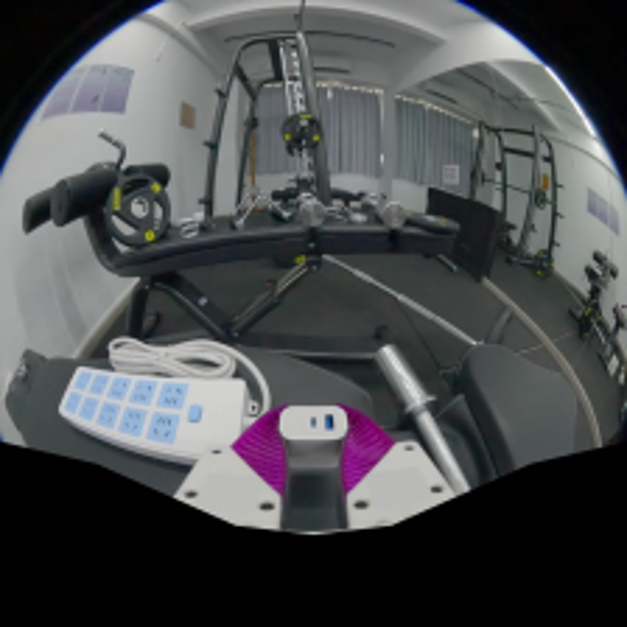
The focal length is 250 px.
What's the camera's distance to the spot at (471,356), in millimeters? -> 337 millimeters
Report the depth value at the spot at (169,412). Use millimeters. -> 207 millimeters
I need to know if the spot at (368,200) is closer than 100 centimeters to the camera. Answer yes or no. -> yes
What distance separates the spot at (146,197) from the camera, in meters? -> 0.582 meters
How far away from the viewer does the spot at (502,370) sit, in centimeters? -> 30.0 centimeters
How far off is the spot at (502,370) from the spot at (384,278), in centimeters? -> 156.2 centimeters
